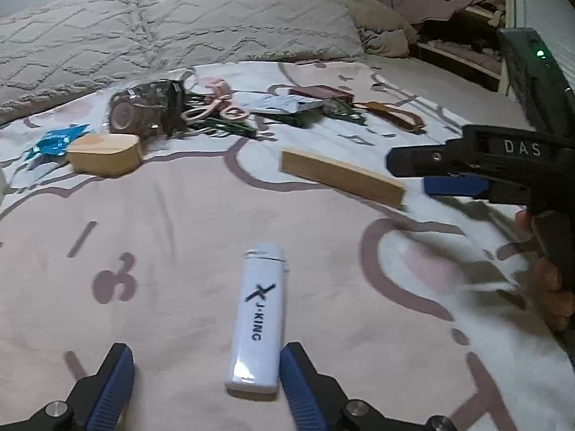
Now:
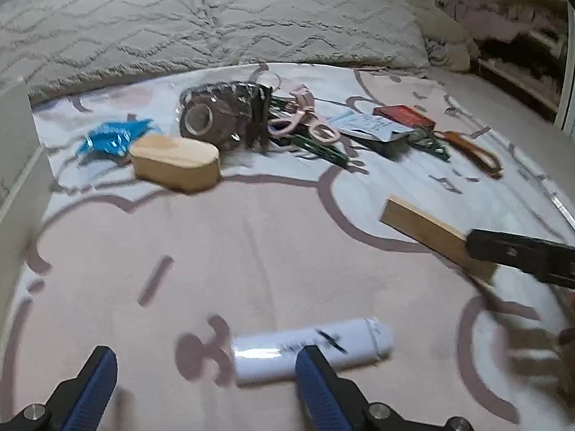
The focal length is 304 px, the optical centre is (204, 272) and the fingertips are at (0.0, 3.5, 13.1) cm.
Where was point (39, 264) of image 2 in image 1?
out of view
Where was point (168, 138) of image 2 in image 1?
[98, 135]
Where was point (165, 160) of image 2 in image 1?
[94, 151]
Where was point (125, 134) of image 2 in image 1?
[65, 138]
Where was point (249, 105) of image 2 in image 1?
[164, 98]
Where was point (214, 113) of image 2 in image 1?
[134, 108]
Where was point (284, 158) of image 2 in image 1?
[198, 138]
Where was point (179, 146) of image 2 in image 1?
[106, 140]
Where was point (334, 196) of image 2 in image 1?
[239, 159]
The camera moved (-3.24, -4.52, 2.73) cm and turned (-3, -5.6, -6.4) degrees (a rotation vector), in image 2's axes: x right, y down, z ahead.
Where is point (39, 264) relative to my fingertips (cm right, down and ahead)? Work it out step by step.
Same point in image 1: out of view, so can't triangulate
Depth by eye ≈ 18.9 cm
Right of the camera ≈ -11.5 cm
Down from the camera ≈ -0.5 cm
Offset = (right, down, depth) - fingertips = (-11.5, -0.5, 18.9) - (0.0, 3.5, 13.1) = (-11.5, -4.0, 5.8) cm
Between the fingers? no
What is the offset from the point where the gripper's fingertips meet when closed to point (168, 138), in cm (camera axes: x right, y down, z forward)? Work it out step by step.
Same point in image 1: (98, 135)
Lens distortion: too large to triangulate
Depth by eye ≈ 24.4 cm
Right of the camera ≈ -3.0 cm
Down from the camera ≈ -11.6 cm
Offset = (right, down, depth) - fingertips = (-3.0, -11.6, 24.4) - (0.0, 3.5, 13.1) = (-3.0, -15.1, 11.3) cm
Between the fingers? no
